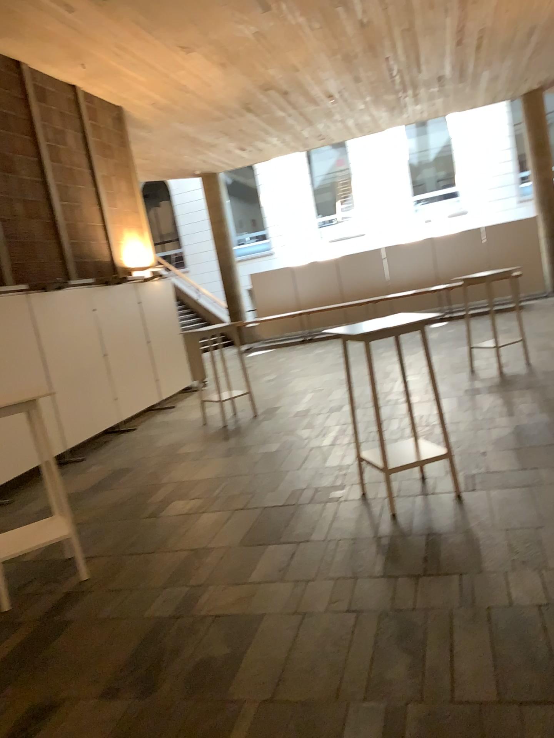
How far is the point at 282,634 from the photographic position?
2787 mm

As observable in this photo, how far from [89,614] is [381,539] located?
5.47 feet

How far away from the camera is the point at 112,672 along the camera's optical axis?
8.97 ft

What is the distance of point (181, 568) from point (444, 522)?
1590 mm

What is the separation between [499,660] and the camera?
2.35 m

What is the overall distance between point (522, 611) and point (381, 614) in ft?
2.00

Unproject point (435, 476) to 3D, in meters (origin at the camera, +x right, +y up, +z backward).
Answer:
(1.15, -0.83, -4.42)

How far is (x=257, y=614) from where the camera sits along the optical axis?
9.85 feet

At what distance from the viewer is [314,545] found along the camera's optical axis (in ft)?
12.0

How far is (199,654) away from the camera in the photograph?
2744 mm

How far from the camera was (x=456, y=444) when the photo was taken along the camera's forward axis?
4.94 meters

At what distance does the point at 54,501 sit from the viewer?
3768 millimetres

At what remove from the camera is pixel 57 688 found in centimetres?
269

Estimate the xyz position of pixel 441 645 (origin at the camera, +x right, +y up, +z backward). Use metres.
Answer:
(0.68, -1.16, -2.50)

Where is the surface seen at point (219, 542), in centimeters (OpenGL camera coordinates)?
(-36, -116, -395)
